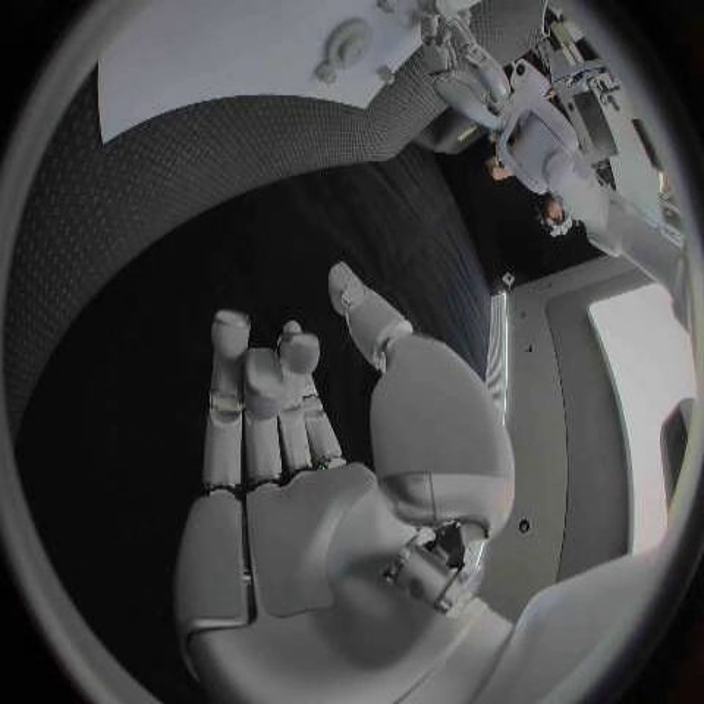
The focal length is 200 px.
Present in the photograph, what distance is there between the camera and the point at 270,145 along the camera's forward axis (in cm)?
21.9

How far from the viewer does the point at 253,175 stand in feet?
0.812

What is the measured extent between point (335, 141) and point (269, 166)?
6.25 inches

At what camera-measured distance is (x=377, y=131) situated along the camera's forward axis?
0.377m

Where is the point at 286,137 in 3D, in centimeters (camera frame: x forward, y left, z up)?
(22.5, 9.0, 26.0)

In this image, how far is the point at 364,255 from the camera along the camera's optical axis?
3.238ft

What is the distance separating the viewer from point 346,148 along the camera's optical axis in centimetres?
37.6

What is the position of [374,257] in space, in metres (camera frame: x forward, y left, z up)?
(1.039, -0.158, 0.412)

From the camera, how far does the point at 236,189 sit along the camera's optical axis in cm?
24.6

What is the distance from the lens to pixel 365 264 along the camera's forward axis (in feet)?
3.243

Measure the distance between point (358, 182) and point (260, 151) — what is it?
3.311 feet

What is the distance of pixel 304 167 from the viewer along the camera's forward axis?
13.31 inches

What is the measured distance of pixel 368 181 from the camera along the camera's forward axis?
1083 mm

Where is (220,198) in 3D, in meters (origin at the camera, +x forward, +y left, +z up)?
(0.231, 0.191, 0.185)
